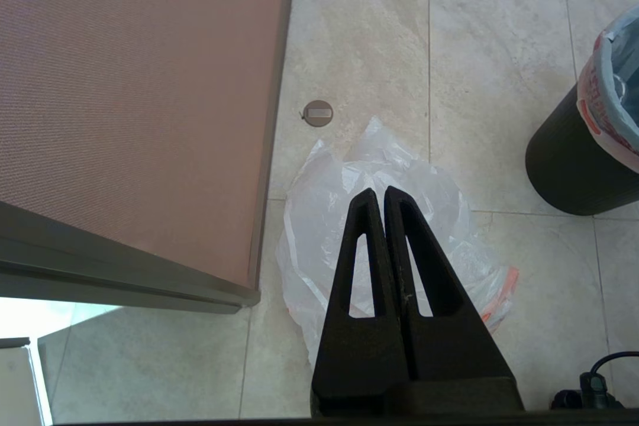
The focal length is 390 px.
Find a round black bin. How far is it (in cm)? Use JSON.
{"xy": [567, 172], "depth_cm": 63.1}
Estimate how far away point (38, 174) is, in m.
0.19
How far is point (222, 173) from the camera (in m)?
0.46
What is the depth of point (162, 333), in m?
0.64
